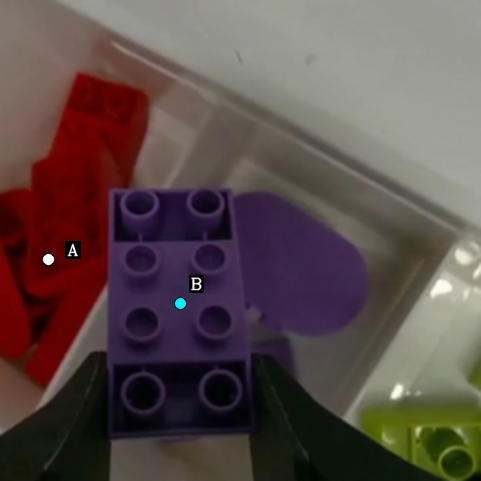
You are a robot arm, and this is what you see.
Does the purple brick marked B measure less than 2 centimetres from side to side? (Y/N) N
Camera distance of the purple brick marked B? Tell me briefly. It's roughly 14.1 centimetres from the lens.
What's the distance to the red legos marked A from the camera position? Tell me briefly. 21.5 centimetres.
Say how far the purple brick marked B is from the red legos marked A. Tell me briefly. Roughly 8.9 centimetres in a straight line.
